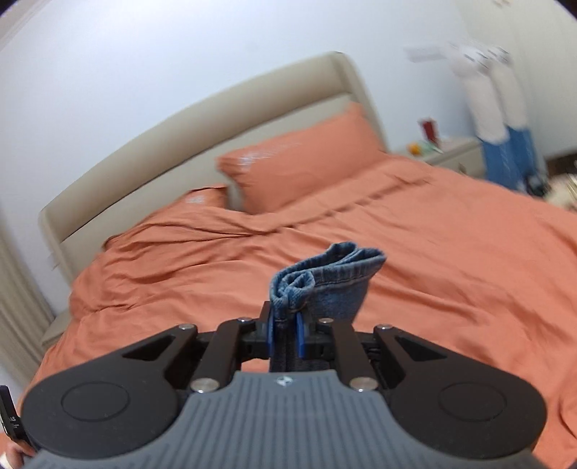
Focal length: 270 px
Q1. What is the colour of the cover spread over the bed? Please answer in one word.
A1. Orange

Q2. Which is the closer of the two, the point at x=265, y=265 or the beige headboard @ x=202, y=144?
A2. From the camera's viewpoint, the closer of the point at x=265, y=265 and the beige headboard @ x=202, y=144 is the point at x=265, y=265.

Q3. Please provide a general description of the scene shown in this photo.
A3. The photo shows a bedroom containing a bed with a padded headboard, pillows and a wrinkled cover. A gripper with dark fingers is in the foreground, with a piece of bunched fabric between them. A bedside table holding small items stands beyond the bed.

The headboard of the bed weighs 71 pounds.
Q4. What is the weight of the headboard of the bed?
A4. 71 pounds

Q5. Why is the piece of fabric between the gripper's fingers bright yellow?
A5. The fabric between the gripper's fingers is blue, not bright yellow.

